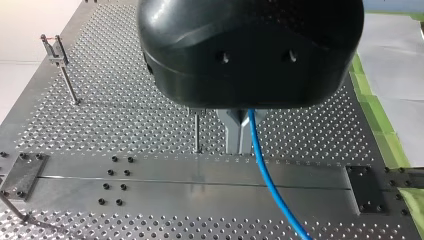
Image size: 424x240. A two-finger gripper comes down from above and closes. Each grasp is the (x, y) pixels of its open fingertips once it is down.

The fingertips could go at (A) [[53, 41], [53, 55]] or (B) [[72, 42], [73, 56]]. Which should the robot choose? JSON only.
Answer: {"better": "A", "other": "slips"}

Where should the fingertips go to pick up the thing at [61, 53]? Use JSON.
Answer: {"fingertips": [[36, 53], [73, 44]]}

